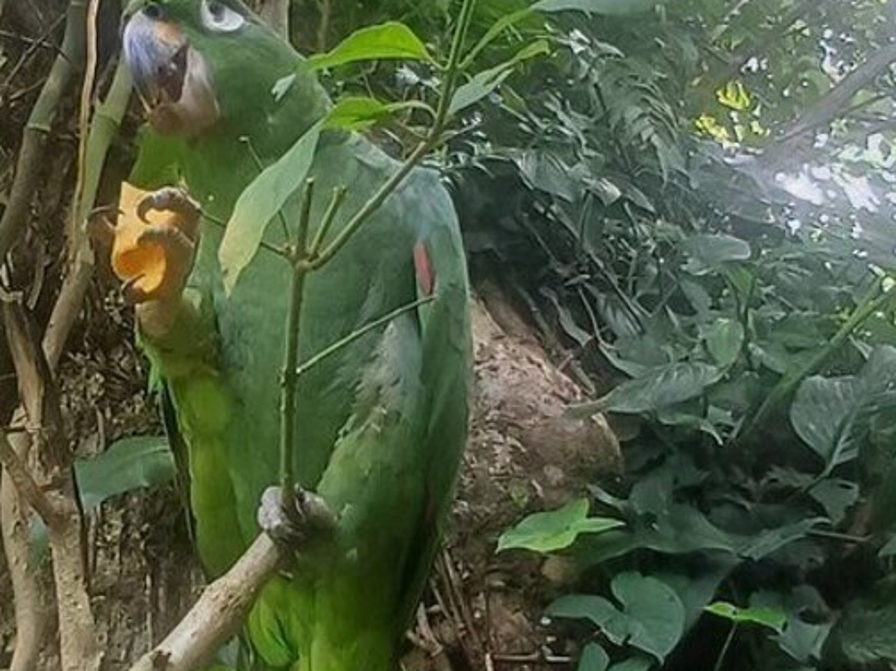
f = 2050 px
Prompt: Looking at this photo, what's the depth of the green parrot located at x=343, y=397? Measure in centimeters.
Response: The green parrot located at x=343, y=397 sits about 84.8 cm away.

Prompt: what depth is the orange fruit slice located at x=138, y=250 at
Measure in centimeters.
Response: Approximately 76.0 cm.

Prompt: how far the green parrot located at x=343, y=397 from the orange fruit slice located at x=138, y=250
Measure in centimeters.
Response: My estimate is 13.0 cm.

